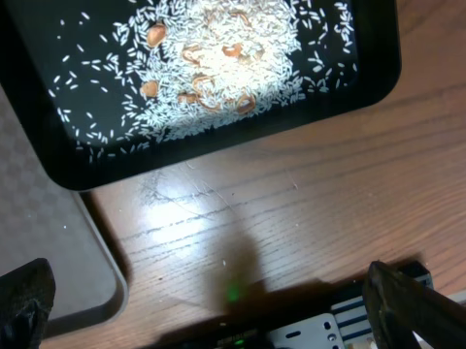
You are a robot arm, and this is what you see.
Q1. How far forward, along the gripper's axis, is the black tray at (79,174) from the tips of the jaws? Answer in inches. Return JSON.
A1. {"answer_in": 6.7}

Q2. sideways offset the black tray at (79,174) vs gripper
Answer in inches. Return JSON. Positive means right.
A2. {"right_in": -4.3}

